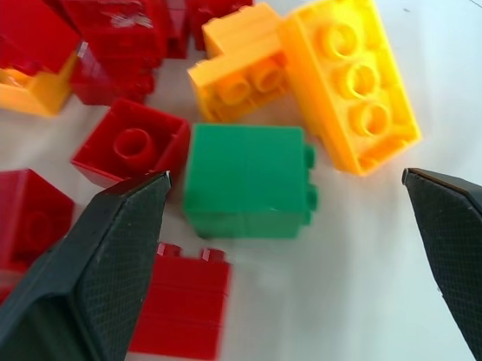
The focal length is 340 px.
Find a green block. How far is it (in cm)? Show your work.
Pixel: (249, 190)
Edges: (185, 179), (310, 184)
Apparent size = sqrt((310 - 185)^2 + (184 - 179)^2) = 125 px
Actual size ≈ 3.8 cm
Depth = focal length * actual size / apparent size = 340 * 3.8 / 125 = 10.3 cm
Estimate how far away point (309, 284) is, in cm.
11.8
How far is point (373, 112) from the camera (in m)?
0.12
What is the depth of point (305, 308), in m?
0.12
